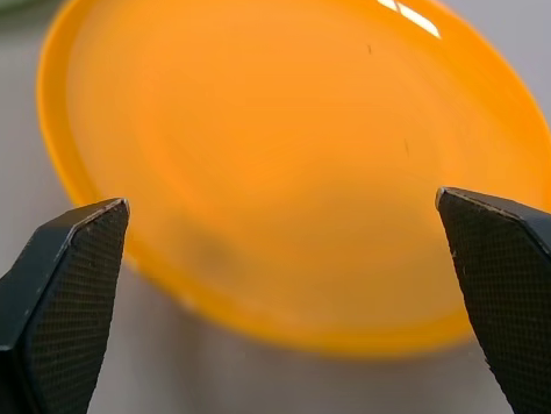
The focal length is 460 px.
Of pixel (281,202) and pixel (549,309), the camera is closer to pixel (549,309).
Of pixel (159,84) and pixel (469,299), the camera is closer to pixel (469,299).
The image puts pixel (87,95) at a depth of 5.9 inches.
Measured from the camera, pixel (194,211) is 5.6 inches away.
